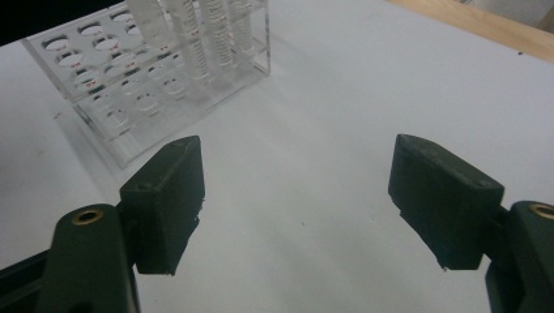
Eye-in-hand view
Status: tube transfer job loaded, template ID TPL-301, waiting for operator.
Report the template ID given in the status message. The template ID is TPL-301.
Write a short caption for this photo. A robot gripper hovers over a white tabletop near a rack of tubes.
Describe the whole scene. Two dark gripper fingers reach in from the lower left and right over a mostly bare white surface. A clear plastic rack with round holes stands at the upper left, holding several transparent tubes. A strip of light brown, wood-like material runs along the upper right edge.
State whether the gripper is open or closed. Open
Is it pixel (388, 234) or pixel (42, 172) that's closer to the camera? Pixel (388, 234).
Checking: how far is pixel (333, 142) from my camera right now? 22.2 cm.
